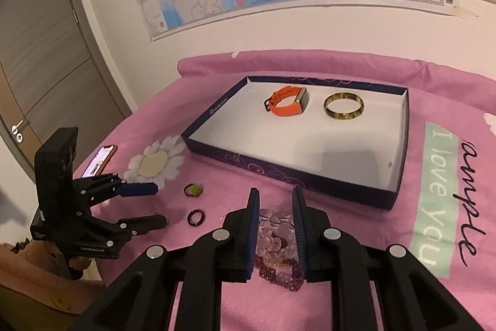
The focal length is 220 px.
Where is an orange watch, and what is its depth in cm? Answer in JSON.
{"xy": [297, 108], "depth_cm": 31.5}
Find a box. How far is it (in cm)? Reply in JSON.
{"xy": [352, 160], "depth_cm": 23.8}
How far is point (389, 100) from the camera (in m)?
0.290
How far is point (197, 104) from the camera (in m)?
0.435
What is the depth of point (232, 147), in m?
0.303
